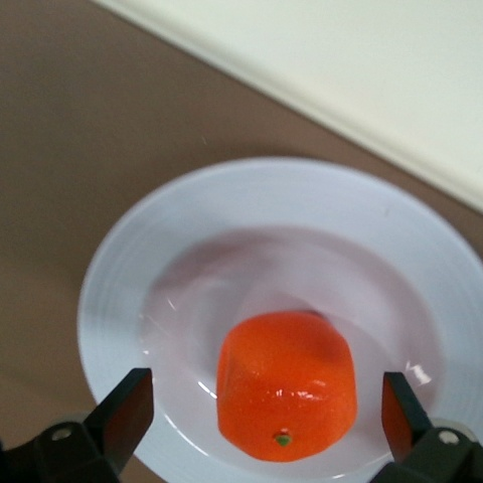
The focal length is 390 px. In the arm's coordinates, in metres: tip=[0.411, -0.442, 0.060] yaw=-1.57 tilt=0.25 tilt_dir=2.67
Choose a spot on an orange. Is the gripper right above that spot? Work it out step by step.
Orange: pixel (288, 377)
Going straight down, the gripper lands at: (268, 393)
Error right in the image ≈ 0.008 m
Error up in the image ≈ 0.005 m
Image right, in the arm's axes = (cos(yaw), sin(yaw)) = (cos(-1.57), sin(-1.57)) = (0.001, -1.000)
Image up, in the arm's axes = (-sin(yaw), cos(yaw)) = (1.000, 0.001)
Move = error right × image right + error up × image up = 0.008 × (0.001, -1.000) + 0.005 × (1.000, 0.001) = (0.005, -0.008) m
Goal = tip + move = (0.411, -0.442) + (0.005, -0.008) = (0.416, -0.450) m
Distance to move = √(0.005² + (-0.008)²) = 0.009 m
Lined up (within 0.02 m)? 0.009 < 0.02, so yes
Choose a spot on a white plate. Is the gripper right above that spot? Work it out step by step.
White plate: pixel (421, 253)
Going straight down, the gripper lands at: (268, 393)
Error right in the image ≈ 0.066 m
Error up in the image ≈ 0.050 m
Image right, in the arm's axes = (cos(yaw), sin(yaw)) = (cos(-1.57), sin(-1.57)) = (0.001, -1.000)
Image up, in the arm's axes = (-sin(yaw), cos(yaw)) = (1.000, 0.001)
Move = error right × image right + error up × image up = 0.066 × (0.001, -1.000) + 0.050 × (1.000, 0.001) = (0.050, -0.066) m
Goal = tip + move = (0.411, -0.442) + (0.050, -0.066) = (0.461, -0.508) m
Distance to move = √(0.050² + (-0.066)²) = 0.083 m
Lined up (within 0.02 m)? 0.083 ≥ 0.02, so no
